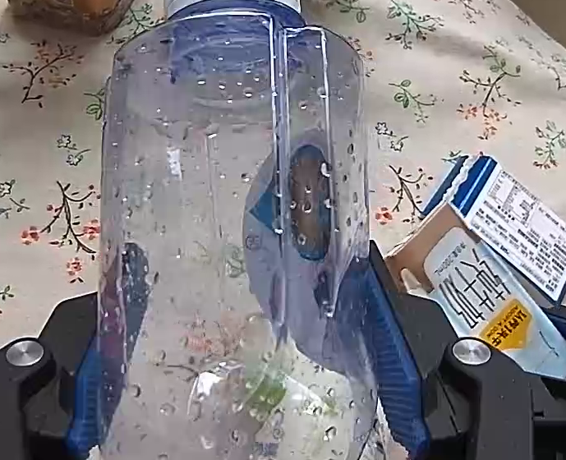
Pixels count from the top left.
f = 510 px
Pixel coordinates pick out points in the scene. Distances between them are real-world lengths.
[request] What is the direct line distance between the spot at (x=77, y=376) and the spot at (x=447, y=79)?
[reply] 0.332 m
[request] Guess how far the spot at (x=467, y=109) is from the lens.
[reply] 0.340 m
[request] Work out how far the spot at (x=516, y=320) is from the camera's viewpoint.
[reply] 0.242 m
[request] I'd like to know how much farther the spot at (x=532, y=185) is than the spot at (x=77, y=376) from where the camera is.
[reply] 0.243 m
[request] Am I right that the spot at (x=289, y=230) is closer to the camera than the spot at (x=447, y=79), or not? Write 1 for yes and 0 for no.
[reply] 1
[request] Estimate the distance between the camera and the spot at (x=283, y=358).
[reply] 0.087 m
